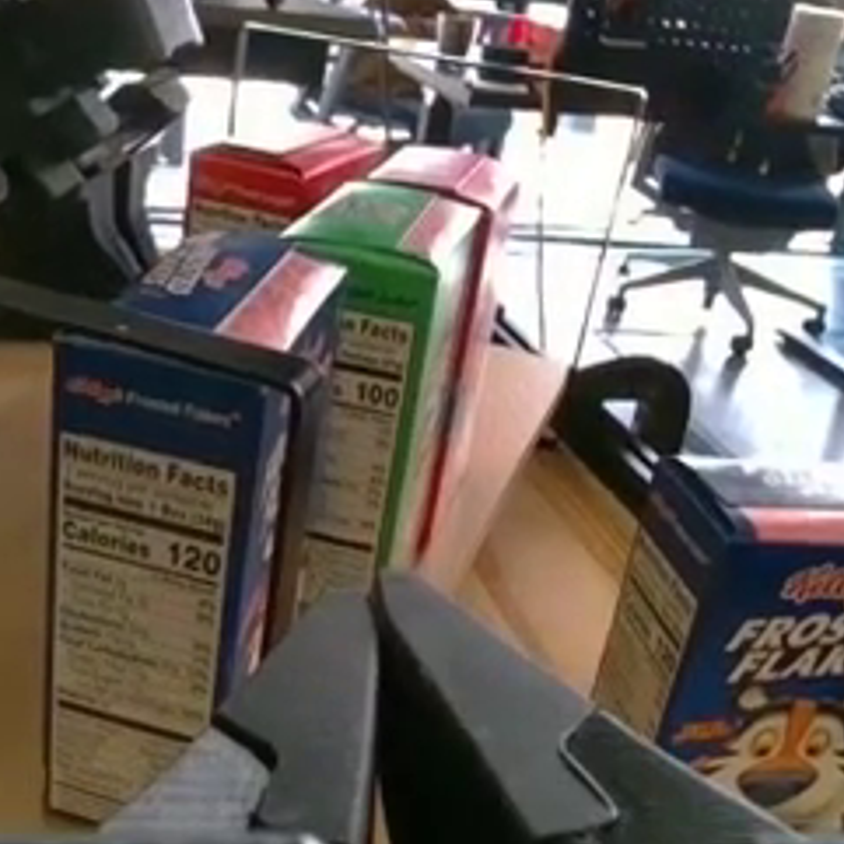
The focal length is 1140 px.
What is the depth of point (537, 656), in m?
0.419
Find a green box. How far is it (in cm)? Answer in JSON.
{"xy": [383, 229], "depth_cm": 29.7}
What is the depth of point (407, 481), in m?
0.318
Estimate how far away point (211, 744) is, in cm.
7.0
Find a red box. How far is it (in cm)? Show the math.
Position in the image: (260, 180)
Edges: (190, 200), (381, 155)
Span in pixels = √((381 - 190)² + (200 - 155)²) = 196 px
Actual span ≈ 6.7 cm
Depth = focal length × actual span / span in pixels = 1140 × 6.7 / 196 = 39.0 cm
